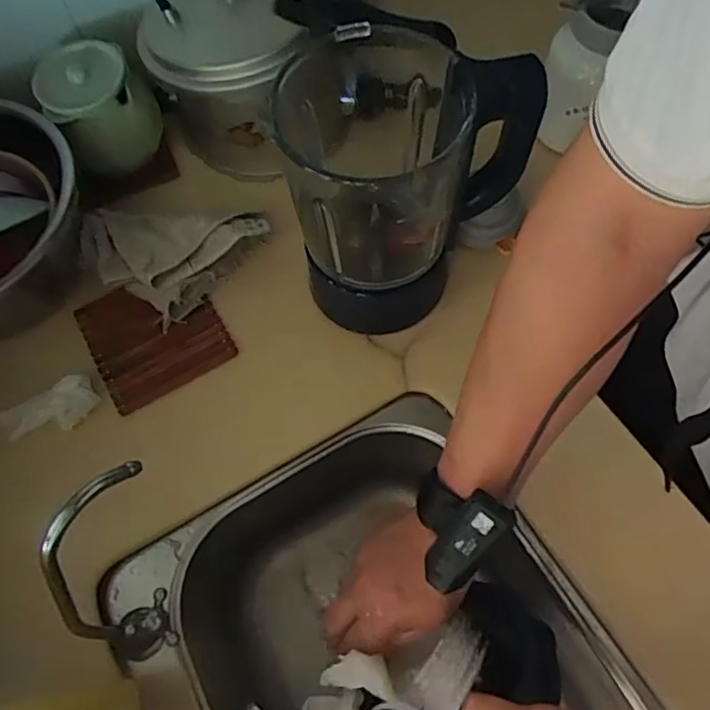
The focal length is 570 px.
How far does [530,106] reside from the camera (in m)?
0.433

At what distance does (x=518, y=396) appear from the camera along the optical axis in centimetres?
36.9

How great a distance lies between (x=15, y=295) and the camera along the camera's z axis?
58.7 centimetres

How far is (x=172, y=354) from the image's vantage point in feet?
1.954

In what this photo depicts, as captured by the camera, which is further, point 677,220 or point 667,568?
point 667,568

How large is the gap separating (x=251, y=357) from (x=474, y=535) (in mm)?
314

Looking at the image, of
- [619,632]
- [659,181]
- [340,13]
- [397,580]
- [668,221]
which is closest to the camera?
[659,181]

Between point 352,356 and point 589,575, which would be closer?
point 589,575

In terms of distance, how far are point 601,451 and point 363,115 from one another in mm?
465

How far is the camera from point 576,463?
53.5 centimetres

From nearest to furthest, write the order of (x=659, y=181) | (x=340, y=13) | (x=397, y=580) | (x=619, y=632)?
(x=659, y=181), (x=397, y=580), (x=619, y=632), (x=340, y=13)

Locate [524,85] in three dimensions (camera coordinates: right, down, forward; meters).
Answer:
(0.124, -0.198, 0.421)

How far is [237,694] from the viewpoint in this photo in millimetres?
618

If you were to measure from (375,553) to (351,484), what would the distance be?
0.241m

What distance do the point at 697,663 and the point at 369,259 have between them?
0.451 m

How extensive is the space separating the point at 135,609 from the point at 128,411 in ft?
0.609

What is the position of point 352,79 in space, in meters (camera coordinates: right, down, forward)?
(-0.002, -0.307, 0.641)

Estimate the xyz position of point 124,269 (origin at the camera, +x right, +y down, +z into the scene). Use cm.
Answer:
(-24.2, -8.9, 60.0)

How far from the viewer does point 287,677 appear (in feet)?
2.110

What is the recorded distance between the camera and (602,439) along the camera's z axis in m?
0.530

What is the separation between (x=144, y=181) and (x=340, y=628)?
0.547 m

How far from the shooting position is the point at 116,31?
62.8 cm

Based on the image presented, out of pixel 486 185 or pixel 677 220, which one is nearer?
pixel 677 220
